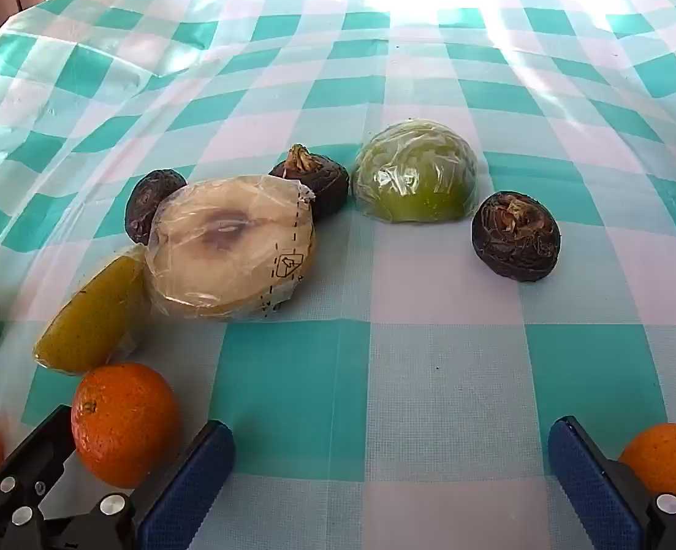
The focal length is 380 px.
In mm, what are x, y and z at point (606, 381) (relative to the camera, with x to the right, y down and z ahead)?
(94, 36, 105)

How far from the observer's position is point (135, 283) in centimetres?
11.7

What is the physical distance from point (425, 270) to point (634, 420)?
9.9cm

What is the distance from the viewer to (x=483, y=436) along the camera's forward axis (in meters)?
0.102

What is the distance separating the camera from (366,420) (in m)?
0.111

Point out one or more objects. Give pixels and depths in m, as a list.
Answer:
- teal-and-white checked cloth (390, 65): 0.287 m

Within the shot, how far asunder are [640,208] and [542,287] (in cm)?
9.7

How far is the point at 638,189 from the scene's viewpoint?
0.548ft

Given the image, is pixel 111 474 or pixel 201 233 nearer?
pixel 111 474

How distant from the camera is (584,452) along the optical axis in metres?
0.072

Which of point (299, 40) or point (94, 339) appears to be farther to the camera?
point (299, 40)

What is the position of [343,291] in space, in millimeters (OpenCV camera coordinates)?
(2, 6, 143)

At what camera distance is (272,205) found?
13.2 centimetres

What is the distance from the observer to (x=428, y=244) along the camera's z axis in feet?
0.501

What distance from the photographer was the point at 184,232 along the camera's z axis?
12.7 cm

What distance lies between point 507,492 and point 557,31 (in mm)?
483

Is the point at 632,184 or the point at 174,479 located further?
the point at 632,184

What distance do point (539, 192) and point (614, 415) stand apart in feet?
0.377
